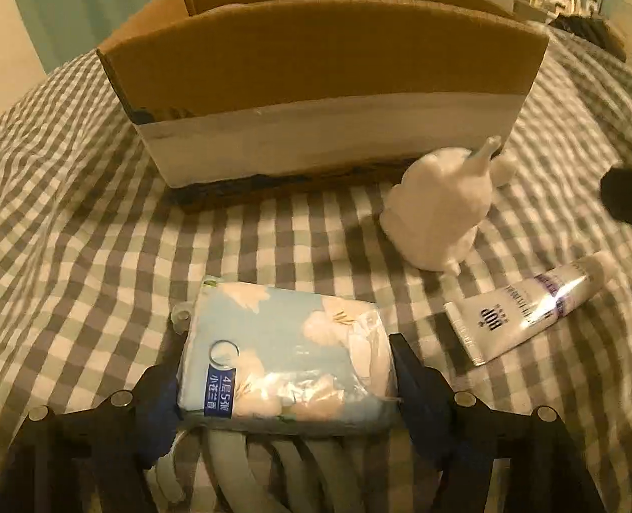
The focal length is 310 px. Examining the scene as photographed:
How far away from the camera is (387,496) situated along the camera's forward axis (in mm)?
82

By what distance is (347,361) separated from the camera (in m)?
0.097

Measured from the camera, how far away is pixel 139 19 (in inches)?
4.10

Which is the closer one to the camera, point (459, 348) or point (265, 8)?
point (265, 8)

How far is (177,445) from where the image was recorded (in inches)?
3.38

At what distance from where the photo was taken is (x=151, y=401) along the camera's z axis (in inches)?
2.70

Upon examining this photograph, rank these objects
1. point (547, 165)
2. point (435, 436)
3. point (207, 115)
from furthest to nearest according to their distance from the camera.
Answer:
point (547, 165) → point (207, 115) → point (435, 436)

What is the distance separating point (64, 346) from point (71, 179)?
131mm

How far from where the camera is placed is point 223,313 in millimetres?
97

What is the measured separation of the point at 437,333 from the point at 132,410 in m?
0.120

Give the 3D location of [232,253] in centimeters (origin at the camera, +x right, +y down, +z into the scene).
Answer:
(-4.1, -0.1, 15.0)

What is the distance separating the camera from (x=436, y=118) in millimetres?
138

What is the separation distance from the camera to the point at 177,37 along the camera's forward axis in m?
0.083

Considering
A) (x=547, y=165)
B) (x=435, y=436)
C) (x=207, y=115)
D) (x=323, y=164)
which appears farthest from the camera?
(x=547, y=165)

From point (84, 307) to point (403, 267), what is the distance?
0.509 feet

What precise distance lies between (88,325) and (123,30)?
134mm

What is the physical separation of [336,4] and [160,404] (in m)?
0.143

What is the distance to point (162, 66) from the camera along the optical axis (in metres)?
0.091

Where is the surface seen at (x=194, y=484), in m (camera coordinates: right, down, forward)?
(-0.039, 0.077, 0.078)

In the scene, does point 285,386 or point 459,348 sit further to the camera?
point 459,348

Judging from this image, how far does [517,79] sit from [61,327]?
0.257 meters

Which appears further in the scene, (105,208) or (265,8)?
(105,208)

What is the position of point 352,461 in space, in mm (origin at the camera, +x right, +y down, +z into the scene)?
(15, 73, 93)
